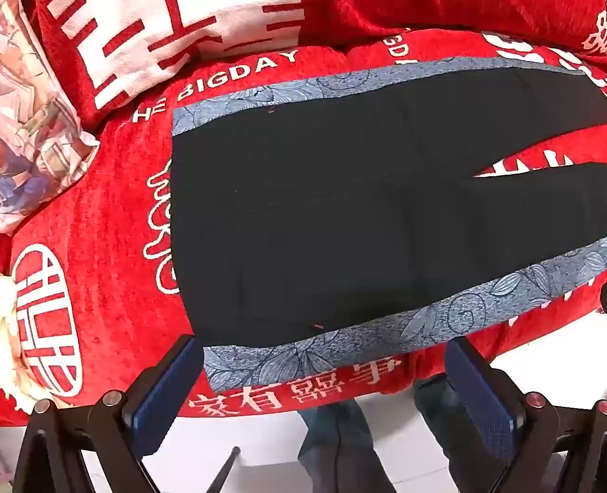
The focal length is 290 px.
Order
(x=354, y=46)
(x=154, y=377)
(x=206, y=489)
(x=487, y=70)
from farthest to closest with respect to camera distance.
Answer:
(x=206, y=489)
(x=354, y=46)
(x=487, y=70)
(x=154, y=377)

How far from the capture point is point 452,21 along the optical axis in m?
0.339

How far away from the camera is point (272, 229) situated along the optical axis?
0.290 m

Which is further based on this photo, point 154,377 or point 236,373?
point 236,373

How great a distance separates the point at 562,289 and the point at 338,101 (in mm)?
381

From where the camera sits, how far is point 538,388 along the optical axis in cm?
65.6

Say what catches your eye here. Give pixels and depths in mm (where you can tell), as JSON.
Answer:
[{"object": "red sofa cover", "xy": [100, 224], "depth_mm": 330}, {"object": "printed pillow", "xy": [11, 121]}]

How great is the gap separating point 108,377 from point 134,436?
367 mm

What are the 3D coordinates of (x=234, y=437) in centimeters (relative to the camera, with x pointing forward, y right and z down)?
(72.1, -21.8, 57.4)

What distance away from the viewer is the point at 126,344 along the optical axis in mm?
306

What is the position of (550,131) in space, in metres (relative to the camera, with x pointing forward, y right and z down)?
(0.281, 0.356, -0.172)

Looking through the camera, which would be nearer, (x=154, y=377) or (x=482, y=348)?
(x=154, y=377)

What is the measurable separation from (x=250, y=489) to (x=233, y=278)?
851mm

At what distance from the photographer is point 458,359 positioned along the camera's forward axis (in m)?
0.093

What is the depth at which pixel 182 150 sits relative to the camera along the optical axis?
12.77 inches

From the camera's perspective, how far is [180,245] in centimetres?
29.8

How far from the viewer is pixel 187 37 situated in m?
0.300

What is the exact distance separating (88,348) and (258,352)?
0.894 feet
